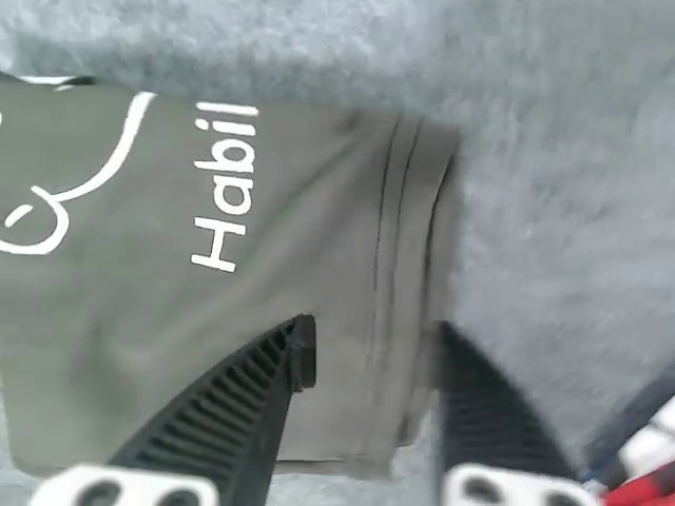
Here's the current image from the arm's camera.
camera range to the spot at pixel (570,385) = 21.7 cm
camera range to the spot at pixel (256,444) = 9.1 cm
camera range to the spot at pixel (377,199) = 17.9 cm
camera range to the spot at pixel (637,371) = 21.3 cm
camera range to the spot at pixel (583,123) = 17.7 cm
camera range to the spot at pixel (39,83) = 17.8 cm
